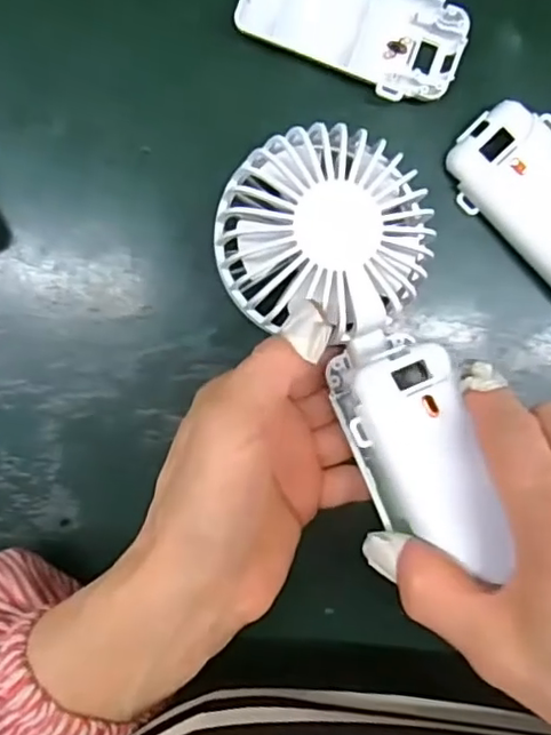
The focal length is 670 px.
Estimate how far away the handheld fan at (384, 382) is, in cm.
25.5
